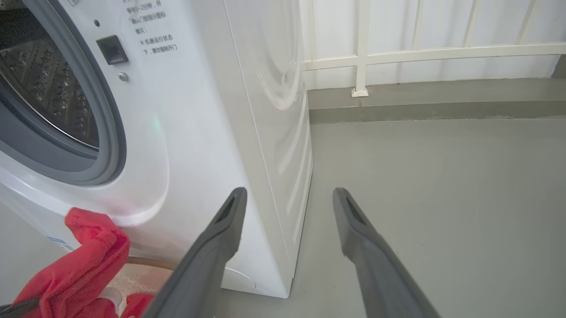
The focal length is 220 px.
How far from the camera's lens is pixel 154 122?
0.224 meters

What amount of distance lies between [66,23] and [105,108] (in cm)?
8.0

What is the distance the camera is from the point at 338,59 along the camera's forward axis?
993mm

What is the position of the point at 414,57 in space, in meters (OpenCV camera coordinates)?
(0.572, -0.517, 0.918)

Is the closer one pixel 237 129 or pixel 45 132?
pixel 237 129

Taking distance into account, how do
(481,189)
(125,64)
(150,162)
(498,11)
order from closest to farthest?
(125,64)
(150,162)
(481,189)
(498,11)

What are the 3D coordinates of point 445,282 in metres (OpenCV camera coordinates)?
(0.337, 0.218, 0.435)

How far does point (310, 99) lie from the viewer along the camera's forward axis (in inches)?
43.57

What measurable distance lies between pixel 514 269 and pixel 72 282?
0.759m

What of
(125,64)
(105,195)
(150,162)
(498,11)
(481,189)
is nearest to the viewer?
(125,64)

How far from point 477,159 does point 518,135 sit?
0.252 metres

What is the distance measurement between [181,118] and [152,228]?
228mm

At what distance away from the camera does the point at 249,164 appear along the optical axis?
239 mm

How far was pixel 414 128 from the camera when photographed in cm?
89.3

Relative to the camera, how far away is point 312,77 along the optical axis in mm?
1140

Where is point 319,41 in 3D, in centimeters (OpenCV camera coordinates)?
(17.8, -64.6, 102.6)

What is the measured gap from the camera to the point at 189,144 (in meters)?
0.216

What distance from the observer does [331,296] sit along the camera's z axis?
0.450 metres

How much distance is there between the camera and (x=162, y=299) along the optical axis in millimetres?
58

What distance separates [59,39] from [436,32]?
1.228m

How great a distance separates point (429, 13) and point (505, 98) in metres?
0.467

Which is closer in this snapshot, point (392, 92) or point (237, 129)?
point (237, 129)

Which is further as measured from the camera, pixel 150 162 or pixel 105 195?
pixel 105 195
